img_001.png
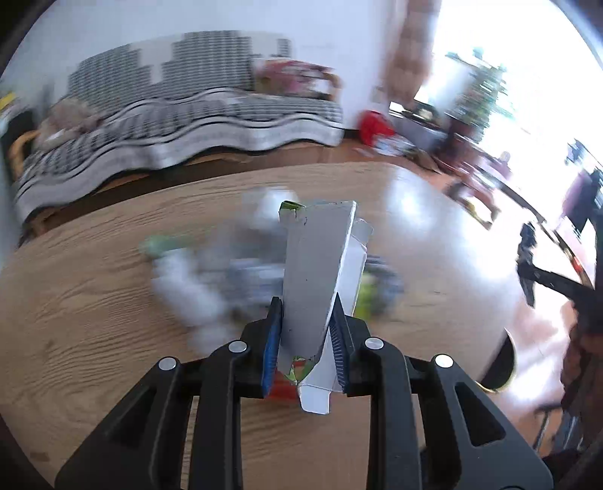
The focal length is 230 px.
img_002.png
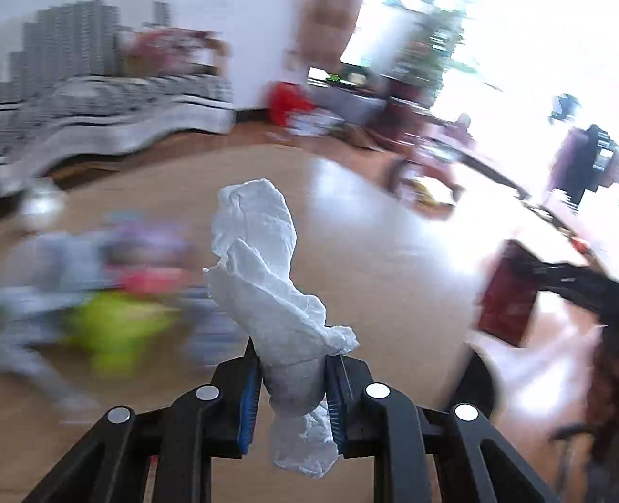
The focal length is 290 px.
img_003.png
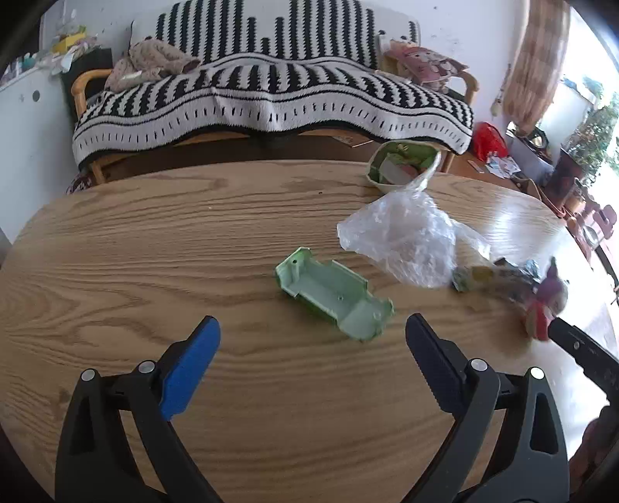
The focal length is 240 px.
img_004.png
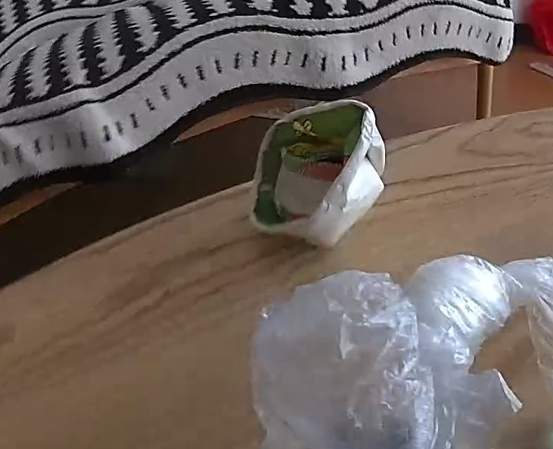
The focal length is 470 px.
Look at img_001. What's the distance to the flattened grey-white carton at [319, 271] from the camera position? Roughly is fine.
0.10 meters.
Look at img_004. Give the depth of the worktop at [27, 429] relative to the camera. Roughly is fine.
Roughly 0.19 meters.
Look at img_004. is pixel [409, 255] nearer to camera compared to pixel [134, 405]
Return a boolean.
False
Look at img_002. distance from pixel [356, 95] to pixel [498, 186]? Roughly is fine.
The distance is about 1.80 meters.
